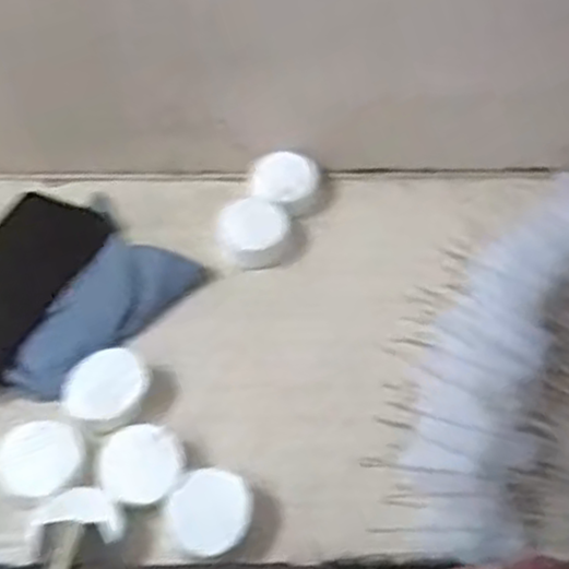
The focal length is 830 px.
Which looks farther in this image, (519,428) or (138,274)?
(138,274)

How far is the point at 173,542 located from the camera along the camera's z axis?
0.449 meters

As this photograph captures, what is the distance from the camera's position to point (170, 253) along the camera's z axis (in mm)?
578

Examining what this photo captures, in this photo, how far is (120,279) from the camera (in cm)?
56.6

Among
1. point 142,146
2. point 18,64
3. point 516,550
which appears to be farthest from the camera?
point 142,146

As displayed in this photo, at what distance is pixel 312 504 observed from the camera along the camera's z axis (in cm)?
48.6

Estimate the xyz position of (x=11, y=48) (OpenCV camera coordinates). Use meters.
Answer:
(-0.183, -0.158, 0.551)

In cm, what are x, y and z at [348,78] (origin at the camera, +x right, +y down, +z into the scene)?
(4.8, -15.3, 61.2)

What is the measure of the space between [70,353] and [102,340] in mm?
22

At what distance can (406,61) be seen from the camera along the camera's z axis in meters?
0.598

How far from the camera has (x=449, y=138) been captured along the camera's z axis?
61.8 centimetres

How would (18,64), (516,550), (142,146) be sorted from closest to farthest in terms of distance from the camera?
(516,550), (18,64), (142,146)

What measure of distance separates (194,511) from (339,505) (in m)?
0.085

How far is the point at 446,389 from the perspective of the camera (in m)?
0.479

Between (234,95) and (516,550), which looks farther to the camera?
(234,95)

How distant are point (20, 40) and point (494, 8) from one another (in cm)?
31.8

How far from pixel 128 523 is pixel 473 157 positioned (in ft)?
1.173

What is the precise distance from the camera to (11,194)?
0.624 metres

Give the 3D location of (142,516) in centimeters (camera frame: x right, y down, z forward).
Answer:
(-7.9, 12.9, 46.4)

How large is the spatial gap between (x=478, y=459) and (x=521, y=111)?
26.2 centimetres

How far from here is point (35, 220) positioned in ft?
1.987

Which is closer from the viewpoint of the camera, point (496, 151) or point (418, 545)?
point (418, 545)

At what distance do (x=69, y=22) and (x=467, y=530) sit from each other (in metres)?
0.397
